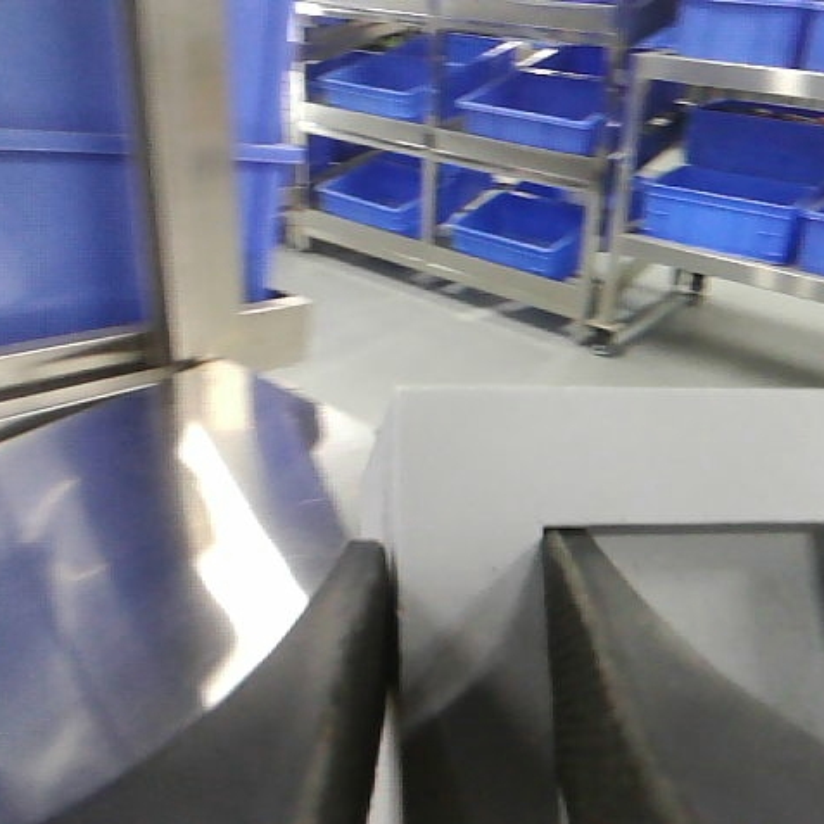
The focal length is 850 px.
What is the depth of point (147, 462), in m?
0.570
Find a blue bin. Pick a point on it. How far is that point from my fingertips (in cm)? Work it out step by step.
Where the fingertips would meet: at (463, 592), depth ≈ 12.0 cm
Blue bin: at (695, 206), depth ≈ 241.9 cm
Ahead = object depth - fingertip depth = 241.9 - 12.0 = 229.9 cm
Right of the fingertips ≈ 65.9 cm
Down from the fingertips ≈ -52.2 cm
Distance = √(ahead² + right² + down²) = √(229.9² + 65.9² + (-52.2)²) = 244.8 cm
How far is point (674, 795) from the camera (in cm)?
6.1
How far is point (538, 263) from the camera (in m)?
2.765
